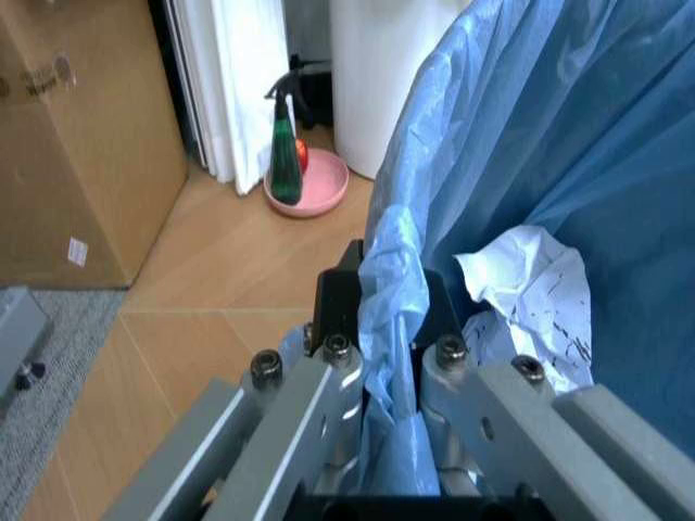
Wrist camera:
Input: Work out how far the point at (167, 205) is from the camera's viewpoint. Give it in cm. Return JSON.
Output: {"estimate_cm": 81.2}
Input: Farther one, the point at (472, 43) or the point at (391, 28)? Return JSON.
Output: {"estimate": "point at (391, 28)"}
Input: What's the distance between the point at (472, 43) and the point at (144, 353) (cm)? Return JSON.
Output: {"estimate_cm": 64.8}
